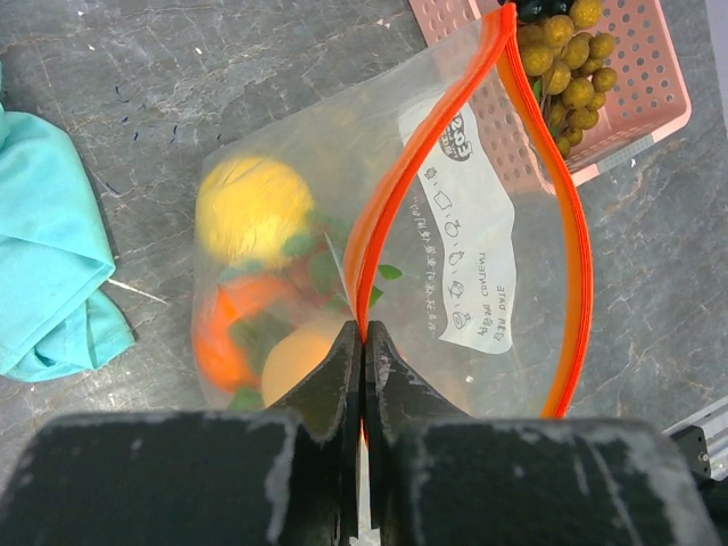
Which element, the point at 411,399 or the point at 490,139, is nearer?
the point at 411,399

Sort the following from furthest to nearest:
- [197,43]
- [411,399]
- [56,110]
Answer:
1. [197,43]
2. [56,110]
3. [411,399]

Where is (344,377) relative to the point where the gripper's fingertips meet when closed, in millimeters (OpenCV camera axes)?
(-3, 3, -54)

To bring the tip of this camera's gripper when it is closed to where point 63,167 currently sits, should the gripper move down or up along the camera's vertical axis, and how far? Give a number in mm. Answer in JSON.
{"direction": "up", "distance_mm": 89}

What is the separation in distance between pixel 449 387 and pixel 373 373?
33.5cm

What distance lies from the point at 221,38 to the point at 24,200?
186 mm

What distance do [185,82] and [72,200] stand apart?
4.78 inches

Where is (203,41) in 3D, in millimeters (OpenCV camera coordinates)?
(-131, -179, 342)

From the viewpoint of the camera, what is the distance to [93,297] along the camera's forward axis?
1.010 ft

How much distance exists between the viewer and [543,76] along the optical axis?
0.377m

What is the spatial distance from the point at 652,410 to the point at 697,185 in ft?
0.939

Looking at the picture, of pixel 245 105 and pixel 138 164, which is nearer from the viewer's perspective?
pixel 138 164

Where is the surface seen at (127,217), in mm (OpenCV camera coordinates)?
(-177, -40, 322)

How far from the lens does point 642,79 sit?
1.468 feet

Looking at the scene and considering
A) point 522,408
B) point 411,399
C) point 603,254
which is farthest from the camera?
point 603,254

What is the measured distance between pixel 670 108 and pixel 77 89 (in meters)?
0.521

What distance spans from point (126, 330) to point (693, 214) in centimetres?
63.7

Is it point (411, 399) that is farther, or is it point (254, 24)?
point (254, 24)

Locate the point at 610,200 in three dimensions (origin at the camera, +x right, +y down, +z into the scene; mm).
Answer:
(271, -81, 499)

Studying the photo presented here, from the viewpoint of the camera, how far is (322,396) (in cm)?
8.5

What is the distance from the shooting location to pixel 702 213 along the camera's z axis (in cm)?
55.8

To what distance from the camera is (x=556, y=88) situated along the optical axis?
1.240 feet

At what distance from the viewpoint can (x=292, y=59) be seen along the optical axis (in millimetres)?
368

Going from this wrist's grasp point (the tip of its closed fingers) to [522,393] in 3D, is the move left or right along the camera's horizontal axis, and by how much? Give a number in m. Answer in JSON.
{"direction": "right", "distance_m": 0.156}

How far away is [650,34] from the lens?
424 mm

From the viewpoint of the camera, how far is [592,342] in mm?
487

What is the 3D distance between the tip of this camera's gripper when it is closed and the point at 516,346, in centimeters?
33.9
